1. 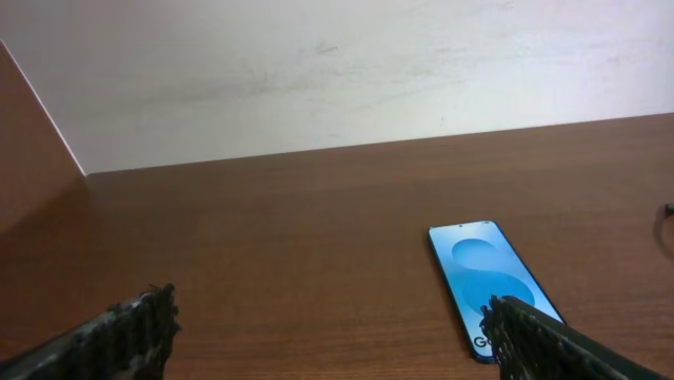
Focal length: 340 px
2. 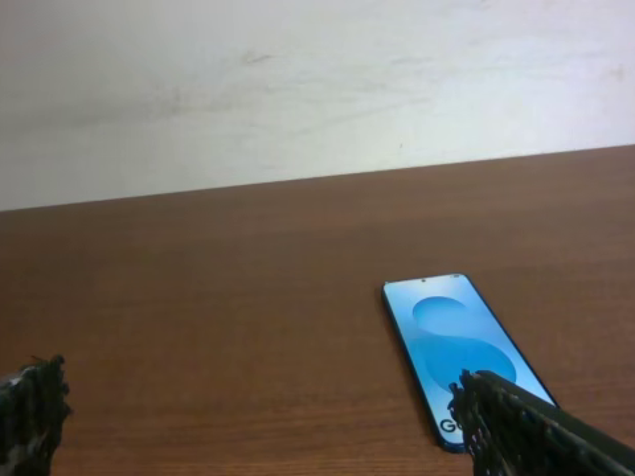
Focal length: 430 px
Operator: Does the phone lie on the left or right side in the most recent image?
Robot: right
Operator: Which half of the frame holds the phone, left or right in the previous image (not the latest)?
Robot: right
